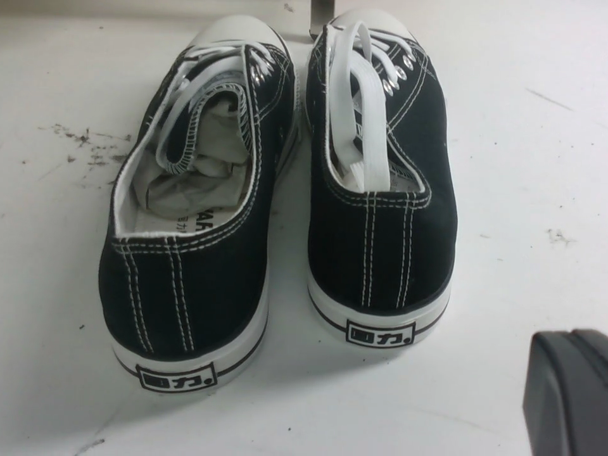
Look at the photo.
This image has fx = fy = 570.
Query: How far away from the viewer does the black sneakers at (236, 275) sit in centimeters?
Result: 22.5
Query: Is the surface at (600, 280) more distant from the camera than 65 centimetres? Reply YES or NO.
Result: NO
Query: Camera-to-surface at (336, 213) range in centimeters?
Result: 22.3
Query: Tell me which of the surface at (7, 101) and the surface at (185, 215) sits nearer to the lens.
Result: surface at (185, 215)
